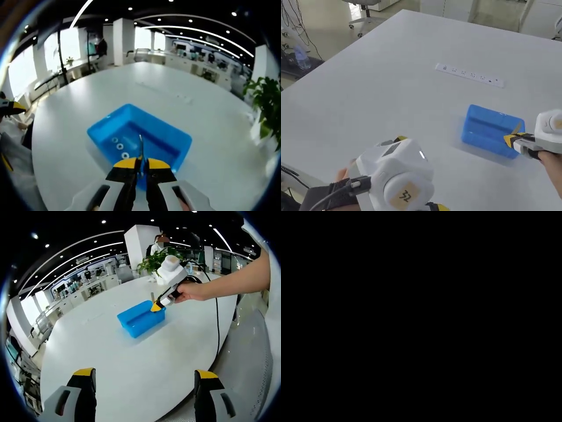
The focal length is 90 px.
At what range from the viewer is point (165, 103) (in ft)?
1.080

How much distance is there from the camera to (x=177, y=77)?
0.583m

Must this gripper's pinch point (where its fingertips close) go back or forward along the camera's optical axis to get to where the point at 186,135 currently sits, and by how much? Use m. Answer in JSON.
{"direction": "forward", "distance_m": 0.029}

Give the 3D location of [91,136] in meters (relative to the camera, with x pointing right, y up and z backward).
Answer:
(-0.090, -0.044, -0.148)

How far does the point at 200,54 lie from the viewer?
323.3 centimetres

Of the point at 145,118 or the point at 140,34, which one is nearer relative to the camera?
the point at 145,118

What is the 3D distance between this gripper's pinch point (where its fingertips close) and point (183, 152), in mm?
67

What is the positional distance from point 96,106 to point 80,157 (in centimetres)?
19.1

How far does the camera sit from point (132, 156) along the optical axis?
17.5cm

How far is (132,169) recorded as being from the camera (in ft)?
0.237

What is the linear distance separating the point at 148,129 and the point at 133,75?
0.446m

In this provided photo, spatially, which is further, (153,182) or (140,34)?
(140,34)

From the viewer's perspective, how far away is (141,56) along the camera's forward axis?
214.6cm

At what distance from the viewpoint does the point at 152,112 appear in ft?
0.938

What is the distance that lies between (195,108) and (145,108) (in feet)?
0.636

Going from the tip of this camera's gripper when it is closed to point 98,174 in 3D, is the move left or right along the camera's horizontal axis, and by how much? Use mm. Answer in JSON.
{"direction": "left", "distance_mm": 89}

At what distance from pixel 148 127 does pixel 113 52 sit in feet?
12.991

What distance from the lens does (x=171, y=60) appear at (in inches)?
82.37

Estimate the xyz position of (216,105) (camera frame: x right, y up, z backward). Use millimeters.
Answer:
(360, 30, -337)

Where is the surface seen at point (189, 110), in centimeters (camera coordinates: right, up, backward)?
(17.0, 0.3, -29.9)

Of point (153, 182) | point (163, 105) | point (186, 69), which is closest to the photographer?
point (153, 182)

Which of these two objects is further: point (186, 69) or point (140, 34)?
point (140, 34)

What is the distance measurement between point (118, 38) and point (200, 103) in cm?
367.4

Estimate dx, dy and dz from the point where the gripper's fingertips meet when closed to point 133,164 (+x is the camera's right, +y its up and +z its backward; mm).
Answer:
(-12, 10, 45)

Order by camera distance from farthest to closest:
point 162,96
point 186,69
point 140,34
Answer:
point 140,34
point 186,69
point 162,96

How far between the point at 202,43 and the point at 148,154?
5.663 meters

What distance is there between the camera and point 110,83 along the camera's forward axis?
1.552 ft
